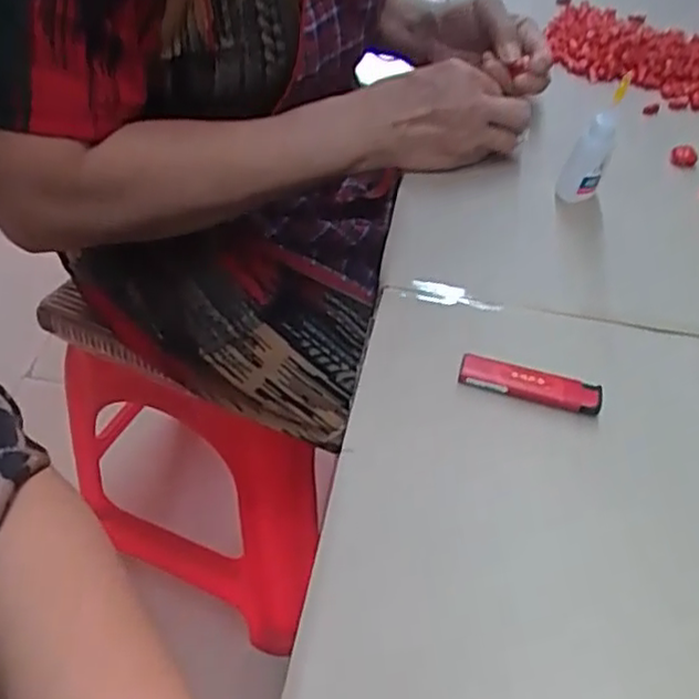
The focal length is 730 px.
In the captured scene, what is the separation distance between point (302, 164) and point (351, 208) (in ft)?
0.573

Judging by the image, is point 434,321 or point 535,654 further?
point 434,321

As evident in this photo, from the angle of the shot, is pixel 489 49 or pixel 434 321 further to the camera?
pixel 489 49

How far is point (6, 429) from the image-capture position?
11.76 inches

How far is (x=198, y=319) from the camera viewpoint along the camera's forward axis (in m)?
0.618

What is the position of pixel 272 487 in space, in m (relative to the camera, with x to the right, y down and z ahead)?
(-0.093, 0.167, 0.885)

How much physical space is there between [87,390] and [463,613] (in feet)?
2.237

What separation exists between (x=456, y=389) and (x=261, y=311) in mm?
274

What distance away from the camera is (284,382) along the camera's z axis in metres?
0.630

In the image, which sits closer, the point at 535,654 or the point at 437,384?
the point at 535,654

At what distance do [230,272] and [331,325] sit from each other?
103 mm

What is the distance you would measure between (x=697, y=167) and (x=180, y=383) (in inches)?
18.88

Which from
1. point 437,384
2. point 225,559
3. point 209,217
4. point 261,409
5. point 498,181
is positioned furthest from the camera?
point 225,559

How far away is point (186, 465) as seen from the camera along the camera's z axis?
90.6 cm

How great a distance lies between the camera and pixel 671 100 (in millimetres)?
639

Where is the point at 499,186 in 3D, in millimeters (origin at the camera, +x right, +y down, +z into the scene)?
(119, -130, 578)

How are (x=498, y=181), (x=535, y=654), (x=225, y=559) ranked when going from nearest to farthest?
(x=535, y=654), (x=498, y=181), (x=225, y=559)

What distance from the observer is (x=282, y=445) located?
830 millimetres

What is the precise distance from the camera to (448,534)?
33.8 centimetres

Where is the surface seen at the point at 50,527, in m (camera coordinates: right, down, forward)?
(-0.128, 0.076, 0.313)

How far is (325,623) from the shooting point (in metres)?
0.297

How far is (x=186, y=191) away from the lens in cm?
46.6

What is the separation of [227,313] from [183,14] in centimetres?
24.7
